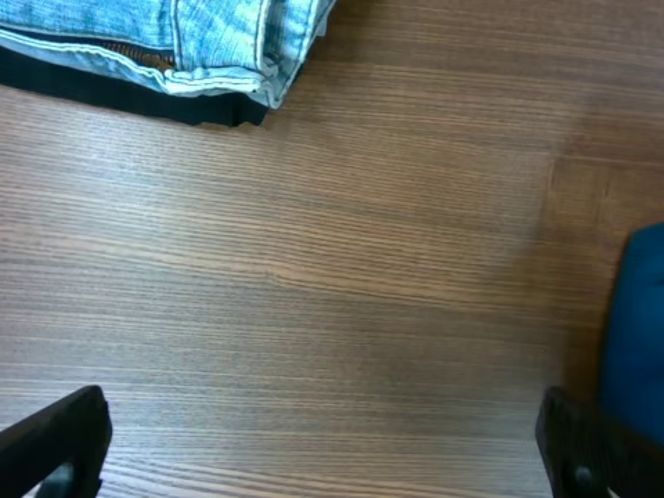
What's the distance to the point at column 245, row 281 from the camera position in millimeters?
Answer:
269 millimetres.
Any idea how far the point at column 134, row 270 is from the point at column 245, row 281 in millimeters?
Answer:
65 millimetres.
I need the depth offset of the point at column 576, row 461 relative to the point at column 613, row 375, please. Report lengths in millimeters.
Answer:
-195 millimetres.
